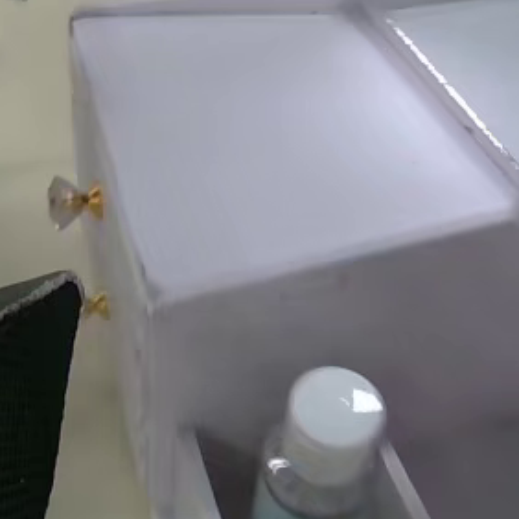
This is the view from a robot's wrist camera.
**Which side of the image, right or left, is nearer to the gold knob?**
left

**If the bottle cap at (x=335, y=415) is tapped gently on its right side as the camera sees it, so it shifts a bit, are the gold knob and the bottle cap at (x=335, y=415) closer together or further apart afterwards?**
closer together

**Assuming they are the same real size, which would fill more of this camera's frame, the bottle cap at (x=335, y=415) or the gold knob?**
the bottle cap

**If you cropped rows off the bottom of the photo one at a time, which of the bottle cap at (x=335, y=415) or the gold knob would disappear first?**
the bottle cap

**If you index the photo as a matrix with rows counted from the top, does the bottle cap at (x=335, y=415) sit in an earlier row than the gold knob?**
no

